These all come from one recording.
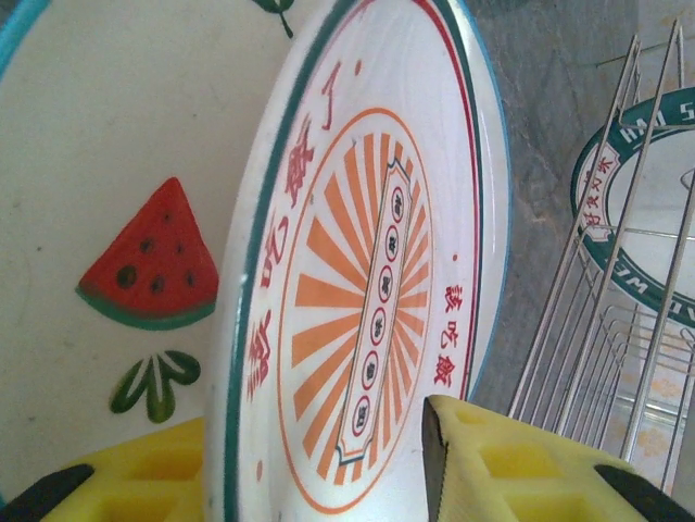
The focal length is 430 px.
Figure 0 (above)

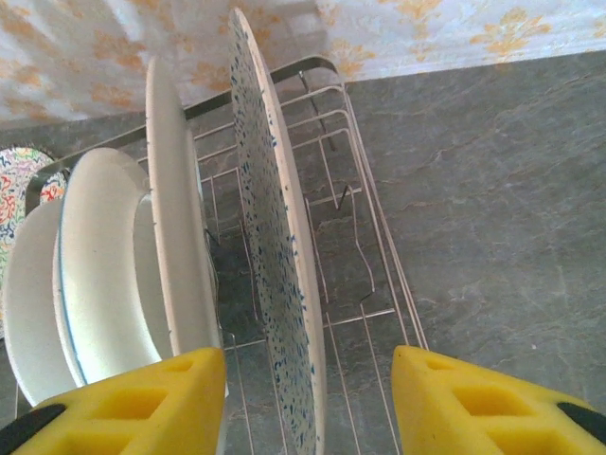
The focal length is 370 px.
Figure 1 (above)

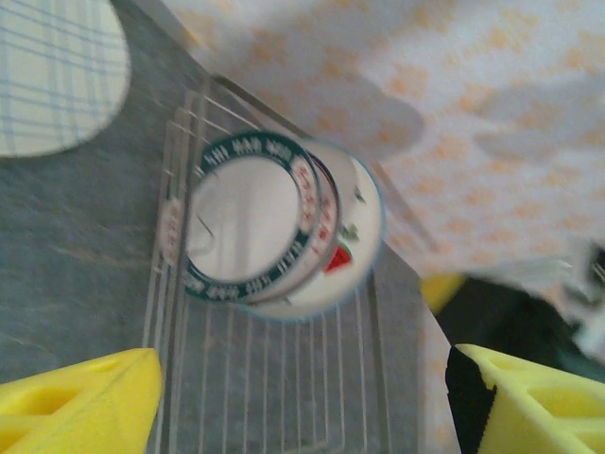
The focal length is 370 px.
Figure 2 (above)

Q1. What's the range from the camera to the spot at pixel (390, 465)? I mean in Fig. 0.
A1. About 15.2 cm

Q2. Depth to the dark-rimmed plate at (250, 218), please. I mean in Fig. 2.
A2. About 36.7 cm

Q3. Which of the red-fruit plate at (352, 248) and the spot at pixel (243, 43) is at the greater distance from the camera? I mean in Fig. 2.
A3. The spot at pixel (243, 43)

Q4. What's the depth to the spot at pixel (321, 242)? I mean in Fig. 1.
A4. About 35.8 cm

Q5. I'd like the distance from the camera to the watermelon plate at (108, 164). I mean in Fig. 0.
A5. About 8.8 cm

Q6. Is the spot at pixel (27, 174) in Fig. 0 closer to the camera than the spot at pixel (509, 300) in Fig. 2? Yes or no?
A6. Yes

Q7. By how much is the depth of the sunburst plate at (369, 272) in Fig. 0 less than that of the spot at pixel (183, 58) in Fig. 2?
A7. 36.6 cm

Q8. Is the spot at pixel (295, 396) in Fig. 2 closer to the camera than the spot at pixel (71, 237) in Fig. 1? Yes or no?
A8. No

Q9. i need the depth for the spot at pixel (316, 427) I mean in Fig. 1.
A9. About 12.7 cm

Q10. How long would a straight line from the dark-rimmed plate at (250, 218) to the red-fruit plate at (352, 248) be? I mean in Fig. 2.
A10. About 10.8 cm

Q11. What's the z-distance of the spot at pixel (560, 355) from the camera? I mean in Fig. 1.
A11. About 28.0 cm

